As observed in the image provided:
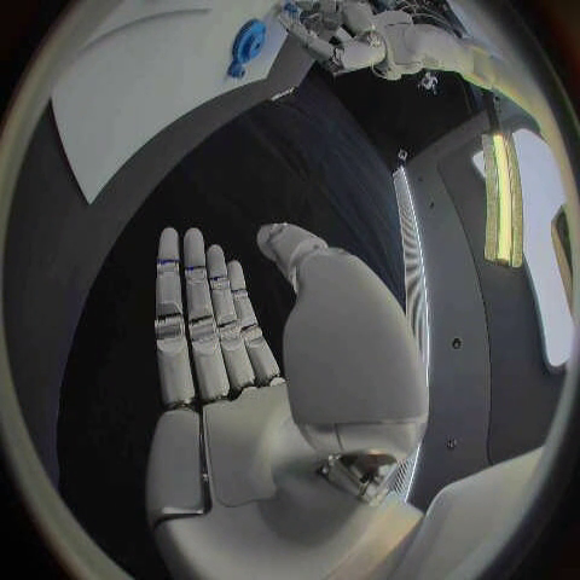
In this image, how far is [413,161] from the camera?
1.84 metres

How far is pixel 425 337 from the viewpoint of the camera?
116.6cm

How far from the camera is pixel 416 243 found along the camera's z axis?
1.57 metres

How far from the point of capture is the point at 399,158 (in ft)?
6.51

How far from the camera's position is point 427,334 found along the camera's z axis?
1177 mm

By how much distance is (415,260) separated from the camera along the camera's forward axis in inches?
60.04

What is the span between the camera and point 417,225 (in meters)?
1.61

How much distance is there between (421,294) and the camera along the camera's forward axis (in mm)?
1350

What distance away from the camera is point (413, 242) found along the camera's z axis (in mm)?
1603
